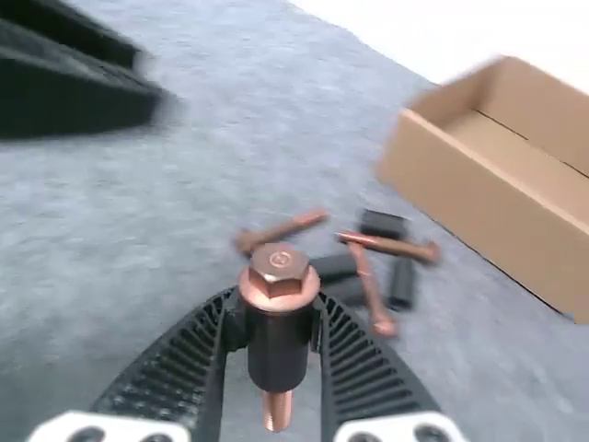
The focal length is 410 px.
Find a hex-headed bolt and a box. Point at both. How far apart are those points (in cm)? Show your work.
Hex-headed bolt: pixel (279, 267), depth ≈ 11.2 cm
Box: pixel (461, 175), depth ≈ 29.0 cm
Gap in the image plane ≈ 12.5 cm
Depth gap = 29.0 - 11.2 = 17.8 cm
Straight-line distance = √(gap in the image plane² + depth gap²) = √(12.5² + 17.8²) = 21.8 cm
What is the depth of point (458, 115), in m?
0.434
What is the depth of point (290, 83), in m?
0.425
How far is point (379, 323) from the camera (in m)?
0.254
